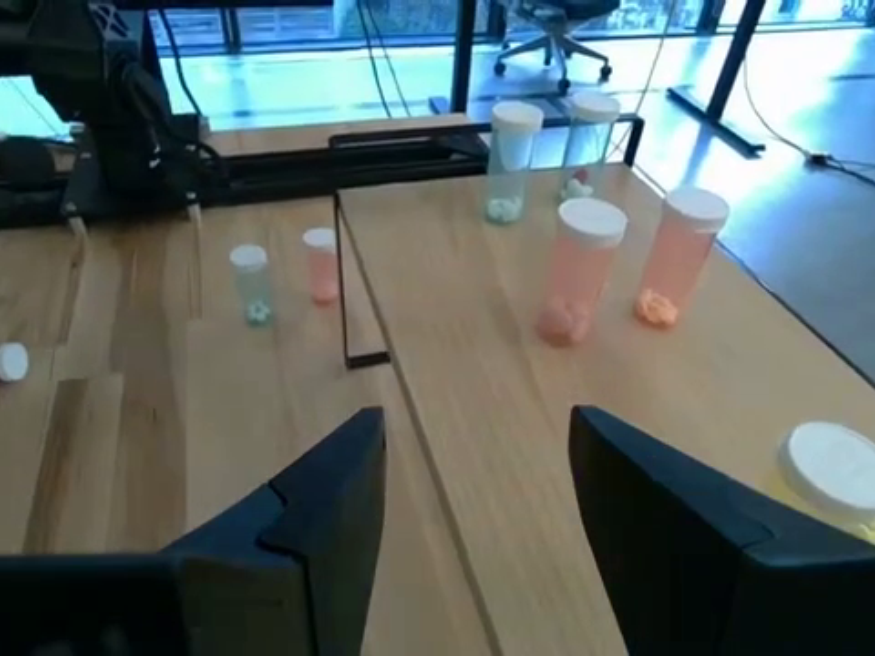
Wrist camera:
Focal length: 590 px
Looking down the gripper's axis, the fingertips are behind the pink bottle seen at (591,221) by 13.4 cm.
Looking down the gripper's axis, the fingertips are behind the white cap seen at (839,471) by 2.8 cm.
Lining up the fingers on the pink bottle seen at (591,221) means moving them 5.1 cm right and 1.4 cm up.
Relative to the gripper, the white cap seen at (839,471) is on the right.
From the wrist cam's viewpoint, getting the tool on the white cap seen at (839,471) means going down.
